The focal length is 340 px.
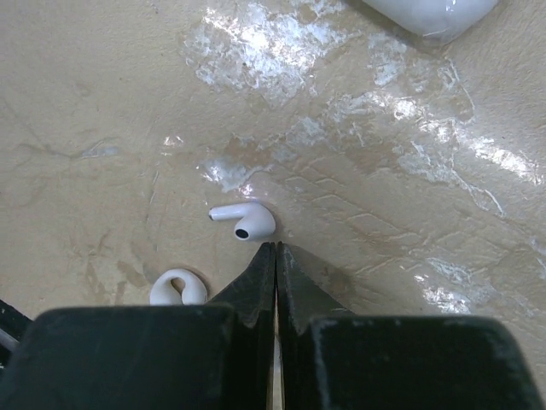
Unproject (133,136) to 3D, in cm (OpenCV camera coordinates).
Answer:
(-7.1, -3.6, 16.2)

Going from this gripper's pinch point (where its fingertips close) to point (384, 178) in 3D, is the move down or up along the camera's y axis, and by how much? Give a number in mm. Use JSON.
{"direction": "up", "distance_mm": 31}

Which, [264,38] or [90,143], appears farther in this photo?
[90,143]

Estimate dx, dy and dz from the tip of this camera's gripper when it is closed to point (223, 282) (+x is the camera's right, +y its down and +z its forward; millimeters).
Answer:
(-26, 17, 13)

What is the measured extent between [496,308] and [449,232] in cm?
3.6

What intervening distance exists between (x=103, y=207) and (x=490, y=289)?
18.3 centimetres

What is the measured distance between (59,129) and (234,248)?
0.11m

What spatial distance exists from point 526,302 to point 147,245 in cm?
17.0

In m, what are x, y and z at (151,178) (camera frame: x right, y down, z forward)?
(-0.063, -0.015, 0.164)

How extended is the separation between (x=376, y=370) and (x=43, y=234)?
212 millimetres

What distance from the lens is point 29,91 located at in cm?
17.3

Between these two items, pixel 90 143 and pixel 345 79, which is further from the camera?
pixel 90 143

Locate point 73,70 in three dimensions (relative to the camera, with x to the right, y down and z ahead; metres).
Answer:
(-0.102, -0.069, 0.165)

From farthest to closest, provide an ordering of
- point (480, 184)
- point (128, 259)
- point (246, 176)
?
point (128, 259) → point (246, 176) → point (480, 184)

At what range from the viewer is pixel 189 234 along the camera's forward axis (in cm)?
16.3

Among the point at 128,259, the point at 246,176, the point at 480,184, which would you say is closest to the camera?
the point at 480,184

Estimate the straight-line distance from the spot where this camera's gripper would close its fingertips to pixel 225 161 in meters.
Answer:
0.05

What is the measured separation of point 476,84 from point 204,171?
0.12 meters

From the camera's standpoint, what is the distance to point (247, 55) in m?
0.14

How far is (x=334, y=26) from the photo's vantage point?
0.13 m

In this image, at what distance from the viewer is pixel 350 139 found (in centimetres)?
13.7

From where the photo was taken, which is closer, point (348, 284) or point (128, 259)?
point (348, 284)

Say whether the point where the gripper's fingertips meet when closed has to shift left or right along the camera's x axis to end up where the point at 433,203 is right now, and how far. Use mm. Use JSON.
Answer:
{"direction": "right", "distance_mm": 63}

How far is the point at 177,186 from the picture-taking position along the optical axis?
0.16 m

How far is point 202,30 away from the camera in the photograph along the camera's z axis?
144 millimetres

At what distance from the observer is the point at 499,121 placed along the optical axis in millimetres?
122

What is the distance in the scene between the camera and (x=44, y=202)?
0.18 meters
